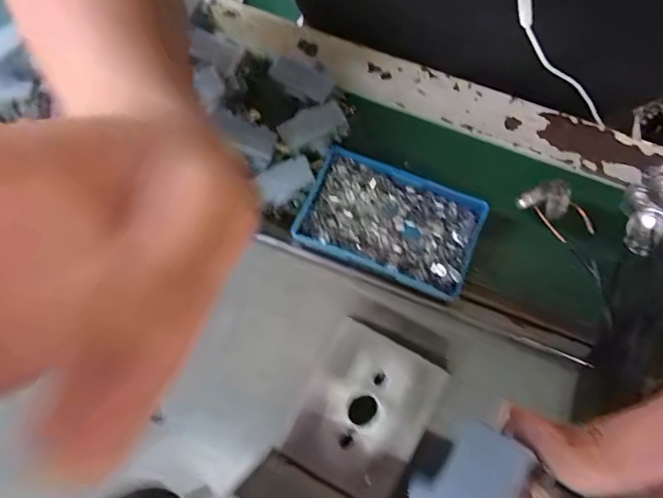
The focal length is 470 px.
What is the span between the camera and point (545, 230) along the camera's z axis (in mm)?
307

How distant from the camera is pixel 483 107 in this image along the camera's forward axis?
32.5cm

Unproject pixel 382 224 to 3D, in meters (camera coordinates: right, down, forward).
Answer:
(0.036, -0.018, 0.322)

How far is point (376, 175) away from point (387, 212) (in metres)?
0.027

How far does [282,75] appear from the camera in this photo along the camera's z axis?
1.091 feet

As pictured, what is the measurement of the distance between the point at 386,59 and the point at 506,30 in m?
0.091

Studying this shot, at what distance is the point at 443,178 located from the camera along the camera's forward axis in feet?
1.115

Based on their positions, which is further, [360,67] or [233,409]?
[360,67]

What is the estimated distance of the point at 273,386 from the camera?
301 mm

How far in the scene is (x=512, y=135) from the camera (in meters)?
0.321

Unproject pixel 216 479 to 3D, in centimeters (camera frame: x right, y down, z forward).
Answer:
(-6.3, 12.9, 28.3)

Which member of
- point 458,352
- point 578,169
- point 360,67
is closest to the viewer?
point 458,352

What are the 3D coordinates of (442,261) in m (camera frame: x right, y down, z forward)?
(0.075, 0.008, 0.306)

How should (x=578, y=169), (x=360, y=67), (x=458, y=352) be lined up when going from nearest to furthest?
1. (x=458, y=352)
2. (x=578, y=169)
3. (x=360, y=67)

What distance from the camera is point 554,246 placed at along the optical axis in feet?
0.987

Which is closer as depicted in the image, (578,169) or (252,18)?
(578,169)

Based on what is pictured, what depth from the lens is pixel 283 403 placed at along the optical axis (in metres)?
0.298

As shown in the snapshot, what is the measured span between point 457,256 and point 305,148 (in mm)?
127

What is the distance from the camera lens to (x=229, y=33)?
36.0 centimetres

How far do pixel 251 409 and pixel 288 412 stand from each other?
0.89 inches

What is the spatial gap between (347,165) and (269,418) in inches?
6.68

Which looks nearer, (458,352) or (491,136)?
(458,352)

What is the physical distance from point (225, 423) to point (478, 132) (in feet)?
0.834
